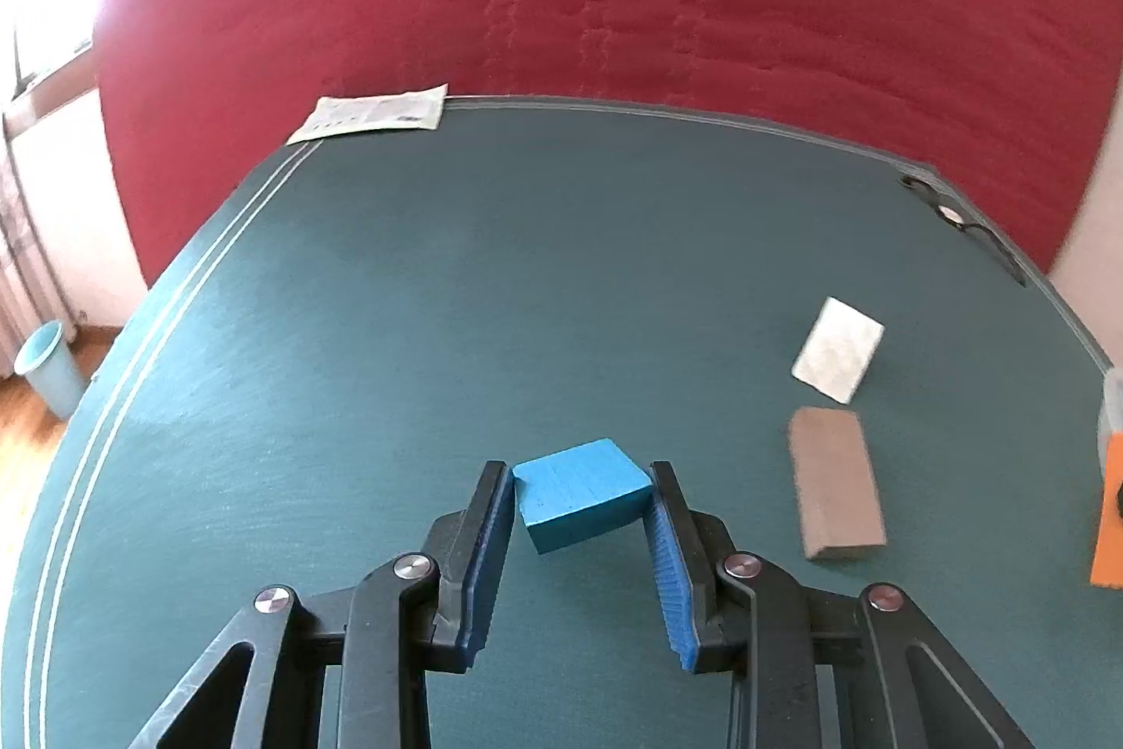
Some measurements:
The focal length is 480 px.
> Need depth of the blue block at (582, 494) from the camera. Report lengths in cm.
The estimated depth of the blue block at (582, 494) from the camera is 10.7 centimeters.
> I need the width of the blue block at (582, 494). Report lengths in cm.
From the image, the width of the blue block at (582, 494) is estimated at 3.1 centimeters.
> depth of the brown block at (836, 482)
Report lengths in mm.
In camera coordinates, the brown block at (836, 482) has a depth of 148 millimeters.
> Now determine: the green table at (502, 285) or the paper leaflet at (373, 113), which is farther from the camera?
Depth comparison of the green table at (502, 285) and the paper leaflet at (373, 113): the farther is the paper leaflet.
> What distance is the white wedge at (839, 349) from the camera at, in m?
The depth of the white wedge at (839, 349) is 0.193 meters.
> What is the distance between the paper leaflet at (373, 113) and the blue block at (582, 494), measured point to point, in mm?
Taking depth into account, the paper leaflet at (373, 113) and the blue block at (582, 494) are 423 millimeters apart.
